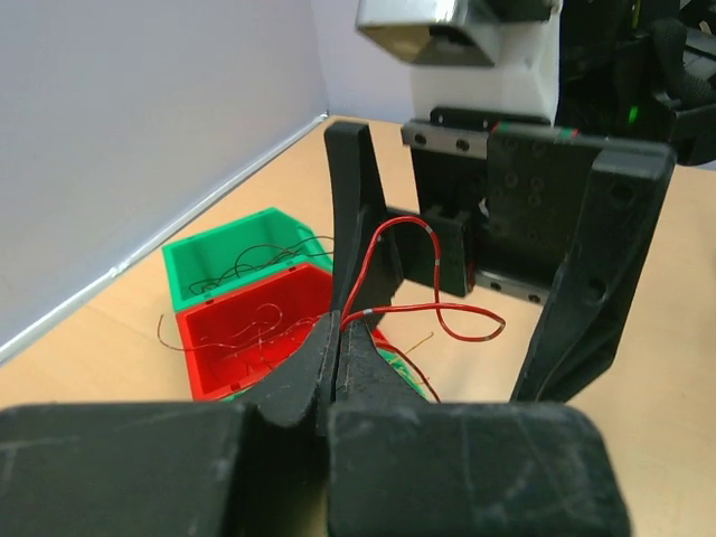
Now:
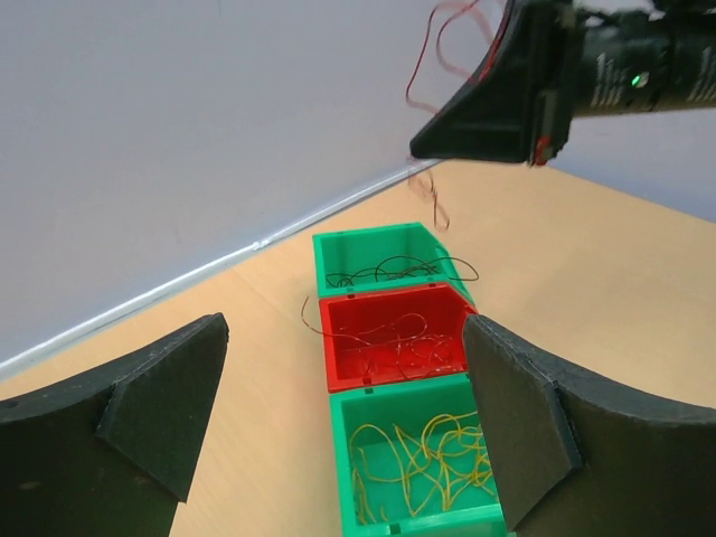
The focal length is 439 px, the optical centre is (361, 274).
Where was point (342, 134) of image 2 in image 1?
[179, 133]
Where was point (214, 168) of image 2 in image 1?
[29, 199]
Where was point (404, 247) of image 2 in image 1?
[265, 236]
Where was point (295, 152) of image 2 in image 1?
[129, 162]
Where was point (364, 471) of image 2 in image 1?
hidden
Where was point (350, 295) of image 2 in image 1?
[209, 301]
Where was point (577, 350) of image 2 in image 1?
hidden
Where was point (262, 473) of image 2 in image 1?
hidden
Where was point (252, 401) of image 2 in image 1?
hidden
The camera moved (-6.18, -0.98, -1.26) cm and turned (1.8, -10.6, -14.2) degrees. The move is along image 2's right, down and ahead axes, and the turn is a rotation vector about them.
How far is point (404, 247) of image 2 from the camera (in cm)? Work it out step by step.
In image 1: (265, 236)
Lens distortion: small
Corrected for the turn = (265, 236) rotated by (-1.8, 10.6, 14.2) degrees = (357, 238)
Shift in x = 357 - 404 = -47 px
Pixels from centre = 357 - 361 = -4 px
Depth = (focal length * move right - pixels from centre * move ahead) / shift = (439 * (-6.18) - (-4) * (-1.26)) / (-47) = (-2713.02 - 5.04) / (-47) = -2718.06 / (-47) = 57.8 cm
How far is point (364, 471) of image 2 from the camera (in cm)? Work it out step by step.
In image 1: hidden, so can't triangulate
Depth ~ 39.4 cm
